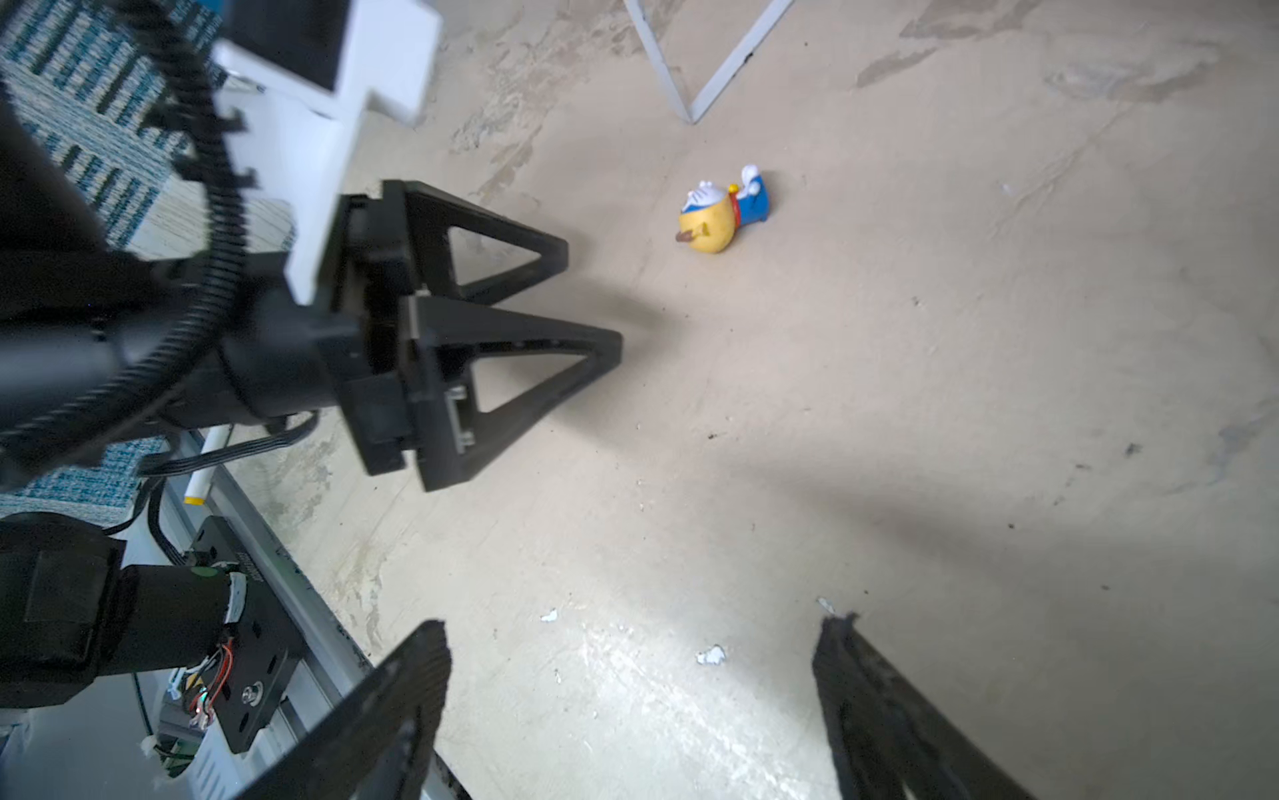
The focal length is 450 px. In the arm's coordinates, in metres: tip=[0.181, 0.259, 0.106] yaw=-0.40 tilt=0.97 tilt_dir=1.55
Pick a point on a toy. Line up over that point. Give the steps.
Toy: pixel (717, 212)
Spot straight below the gripper: (748, 628)
Offset right in the picture ≈ 0.012 m (measured parallel to the ground, though from here the point appears left of the landing spot)
Offset up in the picture ≈ 0.165 m
Picture right, in the arm's axes = (cos(yaw), sin(yaw)) = (cos(-0.40), sin(-0.40)) = (0.921, -0.389)
Picture up, in the arm's axes = (-sin(yaw), cos(yaw)) = (0.389, 0.921)
Move = offset right * picture right + offset up * picture up = 0.012 * (0.921, -0.389) + 0.165 * (0.389, 0.921) = (0.075, 0.147) m
New position = tip + move = (0.181, 0.259) + (0.075, 0.147) = (0.256, 0.406) m
Length of the move = sqrt(0.075^2 + 0.147^2) = 0.165 m
Already lined up (within 0.02 m)? 0.165 >= 0.02, so no
